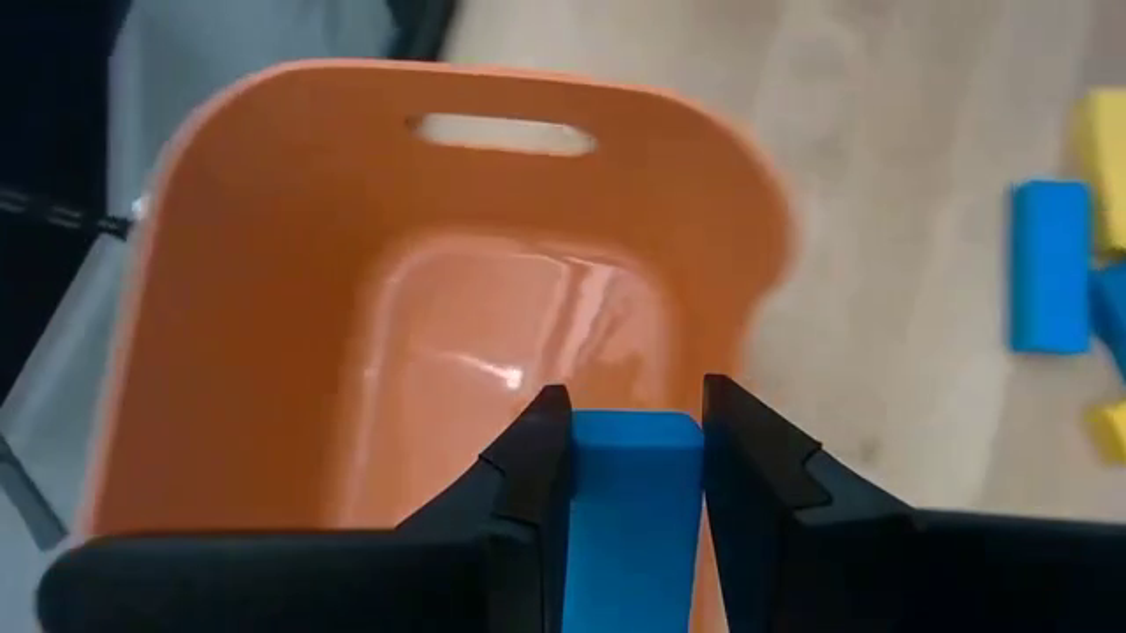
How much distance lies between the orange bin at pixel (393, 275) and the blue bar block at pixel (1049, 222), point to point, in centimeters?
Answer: roughly 29.4 cm
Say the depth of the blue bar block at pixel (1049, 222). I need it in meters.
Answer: Somewhere near 0.244 m.
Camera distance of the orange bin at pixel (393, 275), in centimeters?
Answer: I'd estimate 27.2 cm.
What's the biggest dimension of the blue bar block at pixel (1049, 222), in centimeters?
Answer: 7.4 cm end to end.
